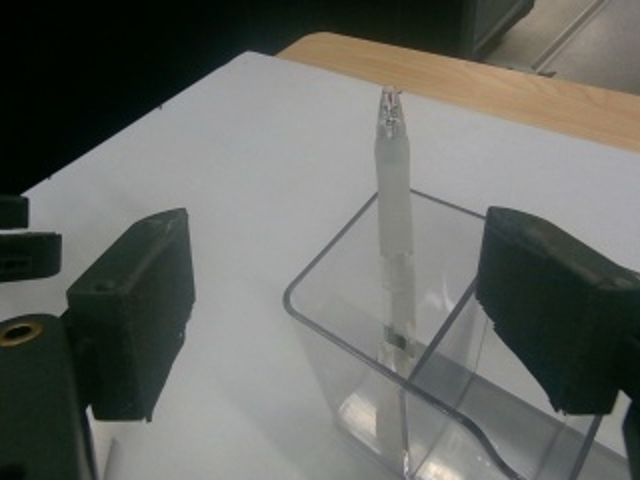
Query: Which of the spot at x=511, y=231 and the spot at x=237, y=181 is at the front, depth-wise?
Result: the spot at x=511, y=231
Query: what's the real distance the spot at x=27, y=273 to the spot at x=433, y=33
Answer in centimetres.
Result: about 141.1cm
Query: Camera-wise, the spot at x=443, y=207 or the spot at x=613, y=225, which is closer?
Result: the spot at x=443, y=207
Query: I need to know: is the spot at x=433, y=33 nearer the camera than the spot at x=199, y=327 is?
Result: no
Query: Compute the depth of the spot at x=27, y=273 in camera coordinates. Answer in centimetres.
Result: about 22.6cm
